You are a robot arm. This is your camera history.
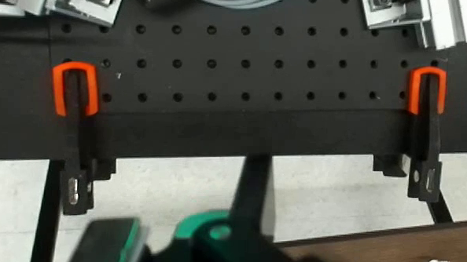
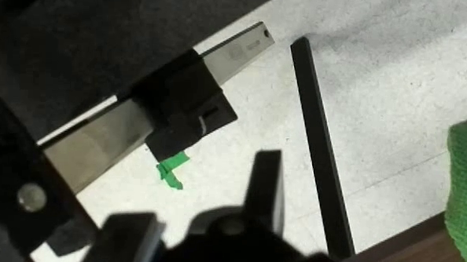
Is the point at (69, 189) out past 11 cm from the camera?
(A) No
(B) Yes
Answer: B
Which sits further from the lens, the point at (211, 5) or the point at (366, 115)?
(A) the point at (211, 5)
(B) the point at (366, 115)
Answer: B
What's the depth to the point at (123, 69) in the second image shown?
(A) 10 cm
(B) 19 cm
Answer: B
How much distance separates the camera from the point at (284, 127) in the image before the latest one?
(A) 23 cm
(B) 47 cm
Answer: B
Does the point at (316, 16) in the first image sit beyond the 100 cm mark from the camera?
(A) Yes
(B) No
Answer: B
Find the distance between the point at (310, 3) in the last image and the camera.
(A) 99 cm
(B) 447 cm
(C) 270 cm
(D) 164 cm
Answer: A
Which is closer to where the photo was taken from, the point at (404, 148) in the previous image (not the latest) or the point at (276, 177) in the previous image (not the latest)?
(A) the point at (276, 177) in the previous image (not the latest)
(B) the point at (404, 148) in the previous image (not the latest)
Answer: B
